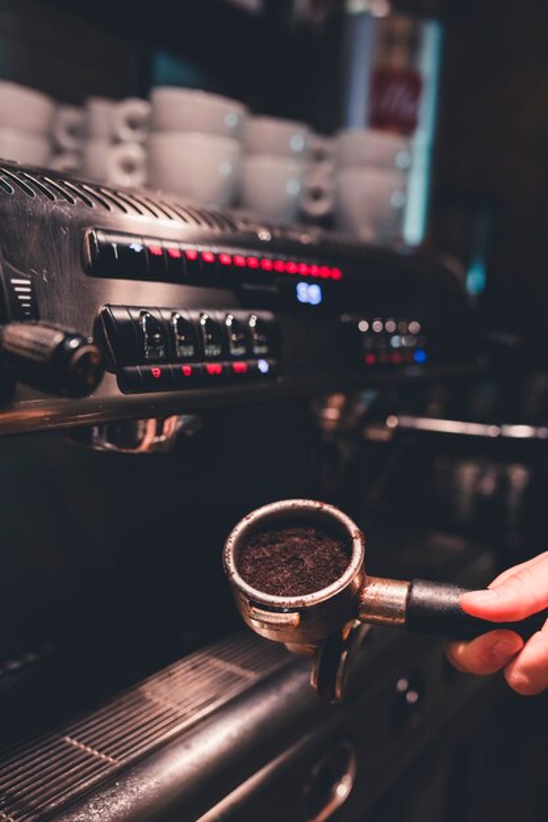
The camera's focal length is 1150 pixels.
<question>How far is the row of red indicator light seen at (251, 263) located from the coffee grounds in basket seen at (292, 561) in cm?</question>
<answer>~22.7 cm</answer>
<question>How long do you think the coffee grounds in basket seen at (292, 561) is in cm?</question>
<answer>~6.1 cm</answer>
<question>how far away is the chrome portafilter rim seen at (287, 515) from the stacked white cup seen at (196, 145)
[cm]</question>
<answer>~35.3 cm</answer>
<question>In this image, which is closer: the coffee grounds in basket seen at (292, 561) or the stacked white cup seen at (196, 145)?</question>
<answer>The coffee grounds in basket</answer>
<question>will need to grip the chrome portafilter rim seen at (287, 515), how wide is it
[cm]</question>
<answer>~6.3 cm</answer>
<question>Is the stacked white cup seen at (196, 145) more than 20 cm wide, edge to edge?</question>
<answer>No</answer>
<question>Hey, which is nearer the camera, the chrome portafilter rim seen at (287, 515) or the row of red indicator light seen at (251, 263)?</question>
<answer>The chrome portafilter rim</answer>
